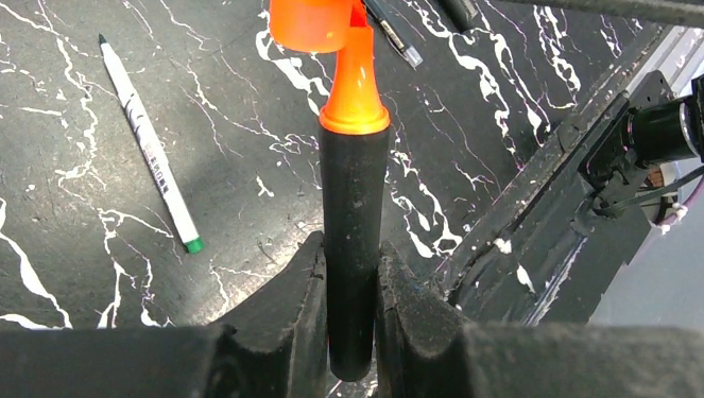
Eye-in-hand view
| depth margin pixel (113, 55) over pixel (306, 274) (mm) | 153 |
| depth margin pixel (550, 11) over pixel (464, 172) (mm) | 79 |
| depth margin pixel (504, 278) over pixel (388, 314) (mm) | 301 |
| 3D distance between pixel (550, 11) and pixel (388, 314) (mm) | 470 |
| distance from camera to pixel (601, 199) (mm) | 450 |
